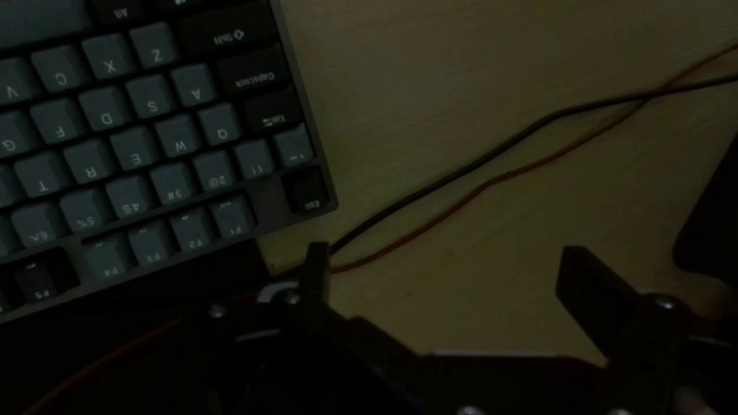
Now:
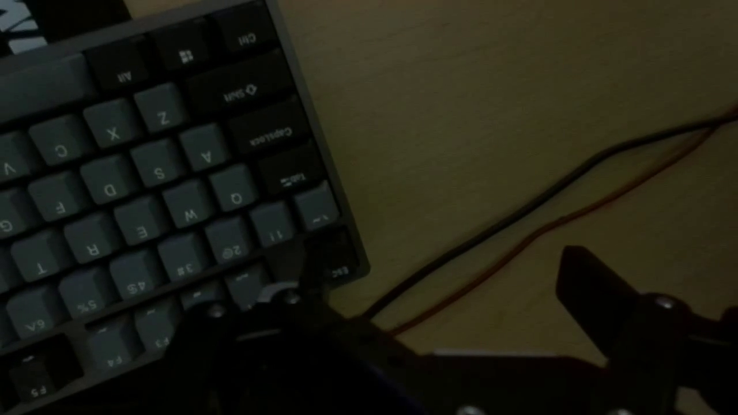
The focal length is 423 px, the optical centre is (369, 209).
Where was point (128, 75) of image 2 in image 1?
[124, 11]
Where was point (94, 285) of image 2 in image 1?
[93, 204]
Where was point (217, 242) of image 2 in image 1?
[203, 172]
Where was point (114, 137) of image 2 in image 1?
[111, 69]
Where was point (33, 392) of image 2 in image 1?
[37, 294]
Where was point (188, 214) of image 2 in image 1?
[178, 145]
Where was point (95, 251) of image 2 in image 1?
[93, 174]
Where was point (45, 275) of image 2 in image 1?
[47, 192]
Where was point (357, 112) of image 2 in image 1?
[334, 62]
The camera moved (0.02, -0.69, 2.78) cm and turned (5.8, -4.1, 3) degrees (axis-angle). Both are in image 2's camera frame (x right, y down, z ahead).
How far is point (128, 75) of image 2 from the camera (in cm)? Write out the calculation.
Match in image 1: (124, 11)
Lens distortion: small
Corrected for the turn = (124, 11) rotated by (-5.8, 4.1, -3) degrees = (163, 78)
Disparity in x = 163 - 128 = 35 px
Pixels from centre = 163 - 369 = -206 px
Depth = (focal length * move right - pixels from centre * move ahead) / disparity = (423 * 0.02 - (-206) * 2.78) / 35 = (8.46 - (-572.68)) / 35 = 581.14 / 35 = 16.6 cm
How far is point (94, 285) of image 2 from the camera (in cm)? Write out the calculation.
Match in image 1: (93, 204)
Lens distortion: small
Corrected for the turn = (93, 204) rotated by (-5.8, 4.1, -3) degrees = (134, 259)
Disparity in x = 134 - 94 = 40 px
Pixels from centre = 134 - 369 = -235 px
Depth = (focal length * move right - pixels from centre * move ahead) / disparity = (423 * 0.02 - (-235) * 2.78) / 40 = (8.46 - (-653.3)) / 40 = 661.76 / 40 = 16.5 cm
